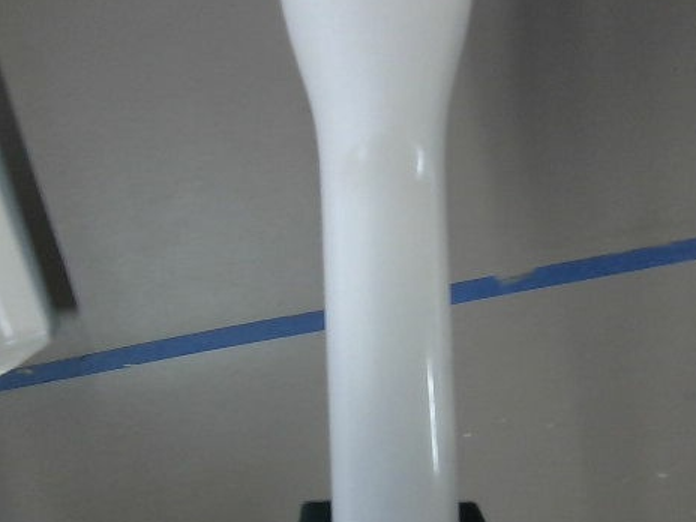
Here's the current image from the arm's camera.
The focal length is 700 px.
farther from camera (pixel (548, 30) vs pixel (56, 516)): Pixel (56, 516)
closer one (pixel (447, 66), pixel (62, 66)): Pixel (447, 66)
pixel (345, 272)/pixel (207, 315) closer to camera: Pixel (345, 272)
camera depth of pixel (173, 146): 29.6 centimeters
